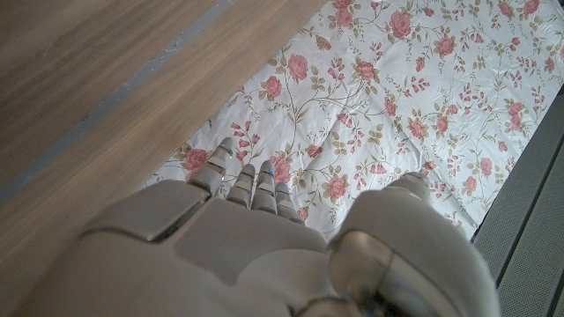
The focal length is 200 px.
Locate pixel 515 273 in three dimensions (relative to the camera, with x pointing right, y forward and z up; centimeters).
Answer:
(124.7, 105.8, -54.1)

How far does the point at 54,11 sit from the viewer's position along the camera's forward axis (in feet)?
0.38

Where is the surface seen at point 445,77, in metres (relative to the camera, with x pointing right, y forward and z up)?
(0.537, 0.656, 0.274)

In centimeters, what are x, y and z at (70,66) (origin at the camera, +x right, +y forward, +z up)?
(-15.8, 14.3, 6.7)

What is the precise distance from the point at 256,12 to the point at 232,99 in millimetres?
227

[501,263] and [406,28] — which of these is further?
[501,263]

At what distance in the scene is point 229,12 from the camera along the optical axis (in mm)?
245

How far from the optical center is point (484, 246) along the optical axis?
1261 mm

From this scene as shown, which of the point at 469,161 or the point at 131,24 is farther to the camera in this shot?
the point at 469,161

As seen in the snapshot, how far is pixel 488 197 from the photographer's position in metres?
0.69

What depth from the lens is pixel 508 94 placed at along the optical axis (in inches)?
28.14

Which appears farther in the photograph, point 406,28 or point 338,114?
point 406,28

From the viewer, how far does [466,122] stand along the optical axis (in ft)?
2.21

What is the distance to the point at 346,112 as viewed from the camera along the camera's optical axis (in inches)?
22.75

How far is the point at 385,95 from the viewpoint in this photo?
0.60 metres

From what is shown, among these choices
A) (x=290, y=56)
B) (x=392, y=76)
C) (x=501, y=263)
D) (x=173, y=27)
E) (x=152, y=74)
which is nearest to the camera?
(x=173, y=27)

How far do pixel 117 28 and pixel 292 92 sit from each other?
0.42 metres

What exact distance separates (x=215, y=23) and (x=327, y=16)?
1.486 ft

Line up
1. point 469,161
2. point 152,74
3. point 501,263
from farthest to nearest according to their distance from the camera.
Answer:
point 501,263 > point 469,161 > point 152,74

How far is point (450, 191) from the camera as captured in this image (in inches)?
25.74

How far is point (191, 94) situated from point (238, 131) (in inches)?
7.43

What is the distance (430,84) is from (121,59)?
798 mm

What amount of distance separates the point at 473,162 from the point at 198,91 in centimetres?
87.9
